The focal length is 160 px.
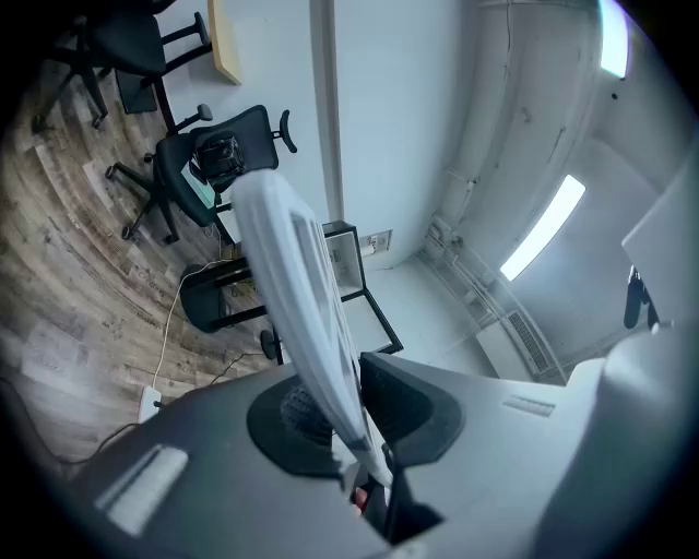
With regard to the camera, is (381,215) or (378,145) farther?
(381,215)

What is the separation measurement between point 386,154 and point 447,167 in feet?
2.99

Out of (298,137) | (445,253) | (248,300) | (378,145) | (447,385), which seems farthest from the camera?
(445,253)

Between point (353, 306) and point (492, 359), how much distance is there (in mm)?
2550

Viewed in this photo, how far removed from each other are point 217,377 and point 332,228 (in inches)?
55.39

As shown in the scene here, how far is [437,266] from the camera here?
8.800ft

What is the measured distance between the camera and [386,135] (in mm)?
1260

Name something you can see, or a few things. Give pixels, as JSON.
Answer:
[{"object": "shelf", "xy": [297, 277]}]

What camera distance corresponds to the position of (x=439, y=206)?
2.18 m

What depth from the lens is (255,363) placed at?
157.3 centimetres

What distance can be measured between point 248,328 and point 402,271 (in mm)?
2616

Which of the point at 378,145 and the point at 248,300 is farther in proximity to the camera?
the point at 248,300

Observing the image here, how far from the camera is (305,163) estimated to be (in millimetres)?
1294

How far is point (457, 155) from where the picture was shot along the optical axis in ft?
5.12

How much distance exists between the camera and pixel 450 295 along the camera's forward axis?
2.60 meters

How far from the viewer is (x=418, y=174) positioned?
66.06 inches

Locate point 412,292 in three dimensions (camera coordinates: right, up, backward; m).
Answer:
(1.036, -0.233, -2.695)

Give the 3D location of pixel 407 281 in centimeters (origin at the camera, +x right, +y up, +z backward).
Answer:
(100.8, -4.9, -284.1)
